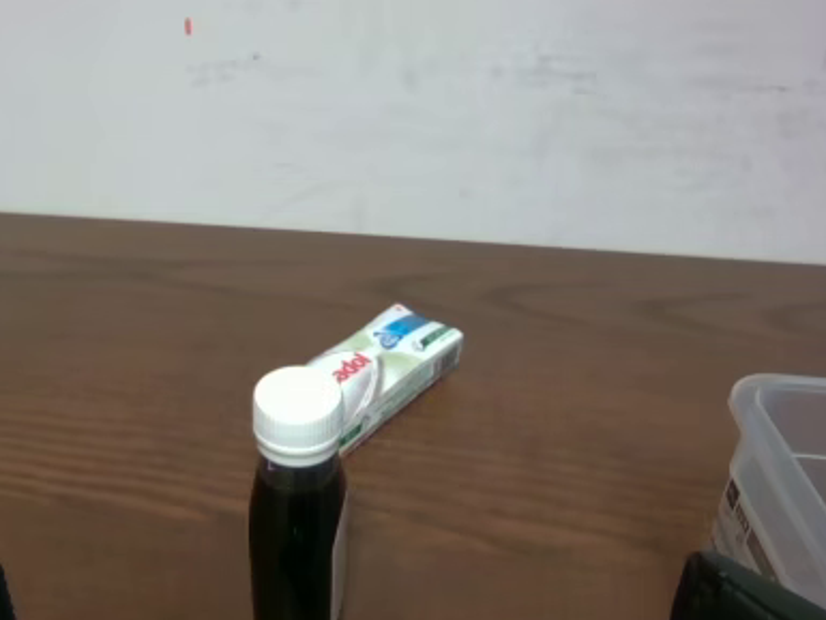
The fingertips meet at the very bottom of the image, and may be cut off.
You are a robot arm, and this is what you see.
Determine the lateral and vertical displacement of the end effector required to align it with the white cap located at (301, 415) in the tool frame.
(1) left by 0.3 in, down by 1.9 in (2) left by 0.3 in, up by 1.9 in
(1) left by 0.3 in, down by 1.9 in
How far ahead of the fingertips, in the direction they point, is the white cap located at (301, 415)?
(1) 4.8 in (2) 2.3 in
(1) 4.8 in
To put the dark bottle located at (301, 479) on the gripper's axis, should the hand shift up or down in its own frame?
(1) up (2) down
(2) down
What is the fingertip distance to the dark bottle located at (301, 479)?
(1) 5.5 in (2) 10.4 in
(1) 5.5 in
